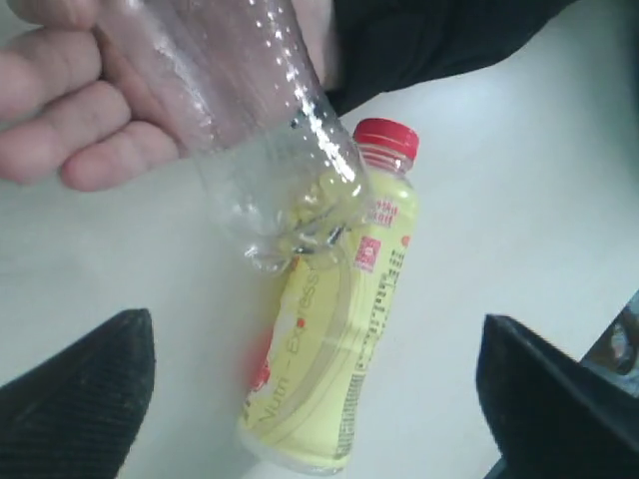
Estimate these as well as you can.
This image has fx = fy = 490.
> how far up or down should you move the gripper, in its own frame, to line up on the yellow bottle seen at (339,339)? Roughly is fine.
Go 8 centimeters down.
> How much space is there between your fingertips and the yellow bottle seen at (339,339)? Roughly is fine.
I estimate 14 centimeters.
